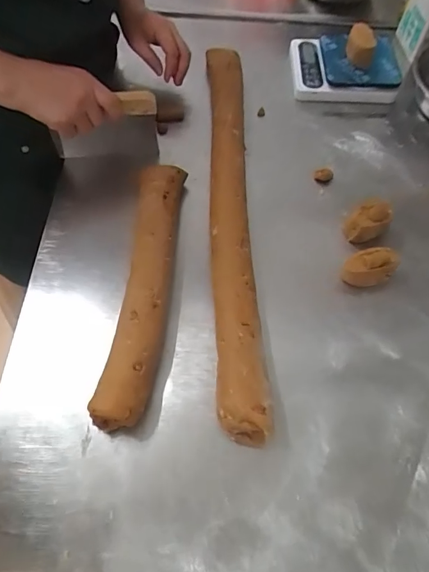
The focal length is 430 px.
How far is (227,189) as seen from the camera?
0.587m

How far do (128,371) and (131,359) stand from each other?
0.56 inches

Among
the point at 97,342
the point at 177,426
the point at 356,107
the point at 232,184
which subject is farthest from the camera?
the point at 356,107

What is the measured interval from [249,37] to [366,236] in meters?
0.543

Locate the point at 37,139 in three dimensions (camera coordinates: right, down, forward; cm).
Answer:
(-23.3, -19.3, 56.4)

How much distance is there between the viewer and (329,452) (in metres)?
0.457

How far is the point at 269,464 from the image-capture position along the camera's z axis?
0.451 metres

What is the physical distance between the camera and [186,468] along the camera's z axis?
45.5 cm

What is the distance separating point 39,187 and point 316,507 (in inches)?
22.56

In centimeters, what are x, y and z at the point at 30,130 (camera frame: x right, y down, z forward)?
(-23.5, -19.8, 54.5)

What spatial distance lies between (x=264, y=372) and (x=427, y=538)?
225mm

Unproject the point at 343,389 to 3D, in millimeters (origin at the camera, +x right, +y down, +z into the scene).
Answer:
(148, 118, 488)

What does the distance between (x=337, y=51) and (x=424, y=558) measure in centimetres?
73.4

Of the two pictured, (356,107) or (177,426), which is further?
(356,107)

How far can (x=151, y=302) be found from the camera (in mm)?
491

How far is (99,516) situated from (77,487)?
0.120ft

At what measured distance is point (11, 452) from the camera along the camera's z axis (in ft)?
1.504

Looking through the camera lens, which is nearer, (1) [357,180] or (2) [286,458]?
(2) [286,458]

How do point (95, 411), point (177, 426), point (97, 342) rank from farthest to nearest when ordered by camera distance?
point (97, 342), point (177, 426), point (95, 411)

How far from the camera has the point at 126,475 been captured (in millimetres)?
448

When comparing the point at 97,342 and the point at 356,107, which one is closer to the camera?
the point at 97,342

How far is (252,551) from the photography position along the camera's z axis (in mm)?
415

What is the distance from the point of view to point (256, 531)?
422mm
